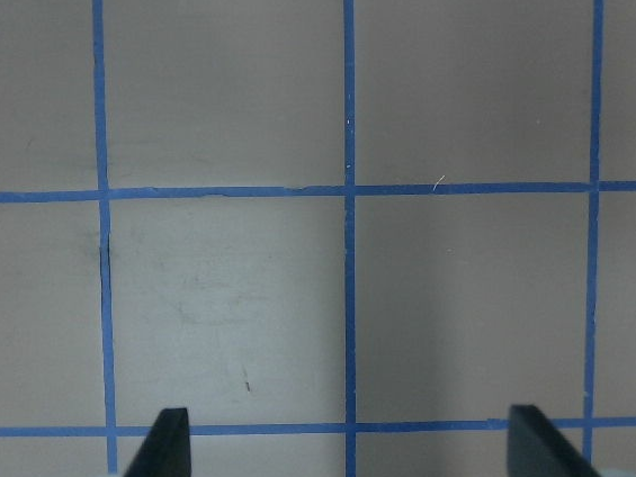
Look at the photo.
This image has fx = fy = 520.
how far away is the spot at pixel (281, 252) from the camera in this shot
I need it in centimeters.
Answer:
It's roughly 51.5 centimeters from the lens.
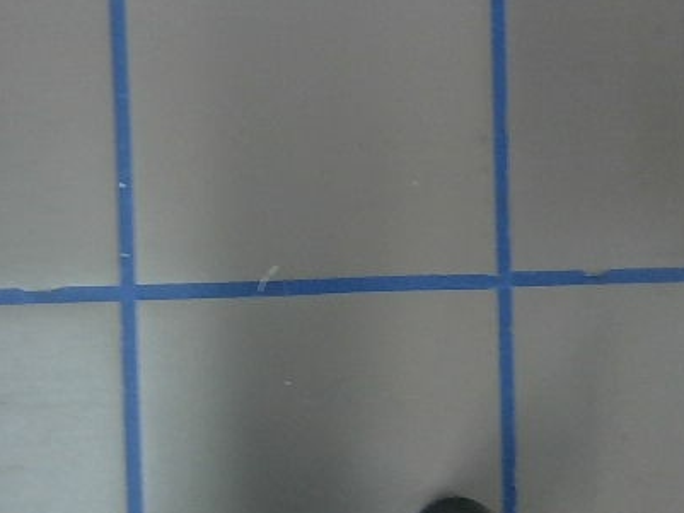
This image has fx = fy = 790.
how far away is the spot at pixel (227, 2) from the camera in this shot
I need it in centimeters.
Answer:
It's roughly 49.1 centimeters from the lens.
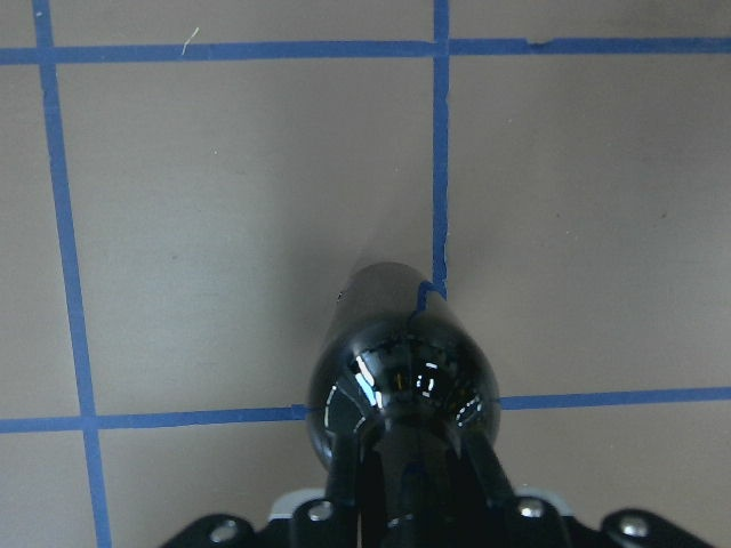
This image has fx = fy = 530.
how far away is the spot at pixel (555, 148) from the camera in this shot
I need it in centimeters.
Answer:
It's roughly 34.5 centimeters from the lens.
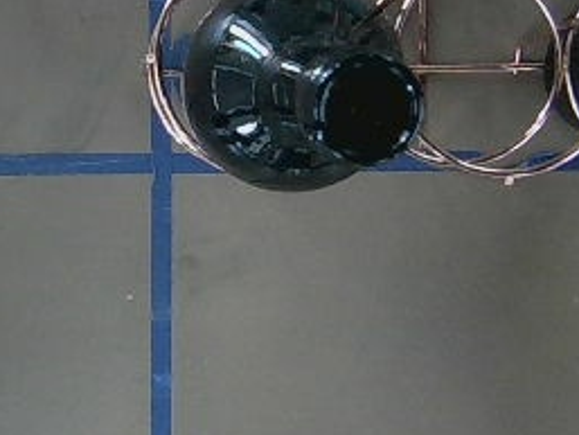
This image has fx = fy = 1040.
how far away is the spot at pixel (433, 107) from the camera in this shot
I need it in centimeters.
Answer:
It's roughly 50.5 centimeters from the lens.
